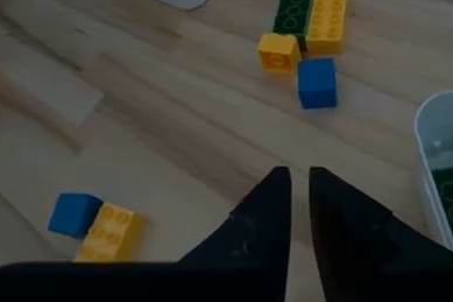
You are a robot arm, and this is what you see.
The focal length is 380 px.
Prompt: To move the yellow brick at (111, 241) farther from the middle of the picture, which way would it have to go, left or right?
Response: left

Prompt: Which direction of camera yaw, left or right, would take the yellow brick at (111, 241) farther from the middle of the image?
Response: right

